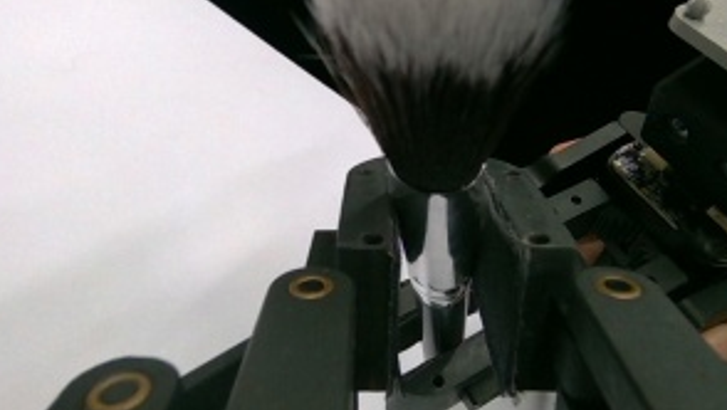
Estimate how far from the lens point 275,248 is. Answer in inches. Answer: 12.2
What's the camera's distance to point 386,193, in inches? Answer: 3.7
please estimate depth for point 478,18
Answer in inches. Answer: 2.5
